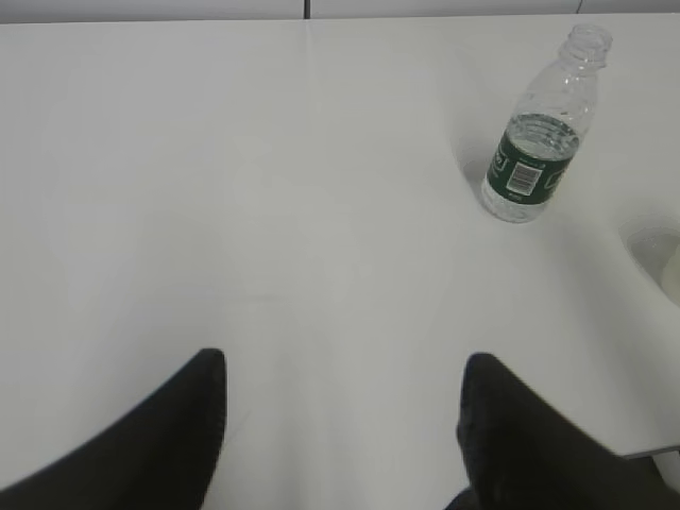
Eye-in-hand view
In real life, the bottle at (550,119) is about 17 cm long.
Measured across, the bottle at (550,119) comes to 6 cm.
